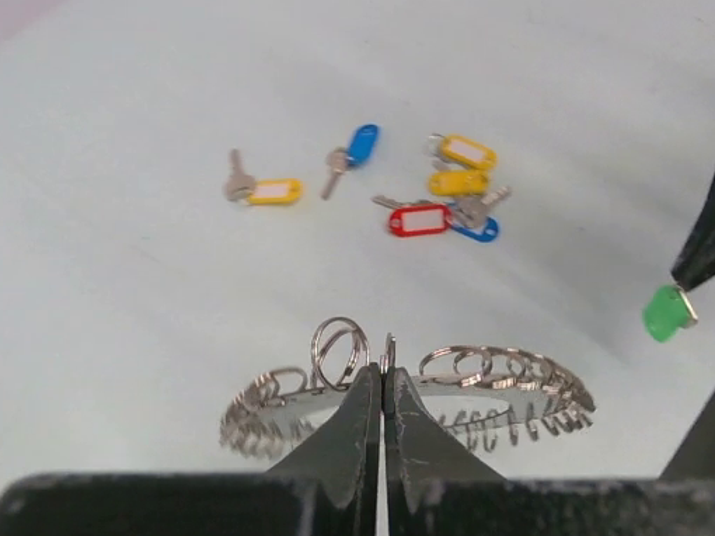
1. will need to grip the green-tagged key located at (669,313), how wide is it
Use centimeters. Leave out the unit.
2.8
2. What's the range from the camera to the yellow-tagged key located at (274,191)? Use centimeters. Leave out the unit.
43.8
3. Please tell me the depth of the green-tagged key located at (669,313) as seen from the camera. Use centimeters. Leave out the unit.
29.3
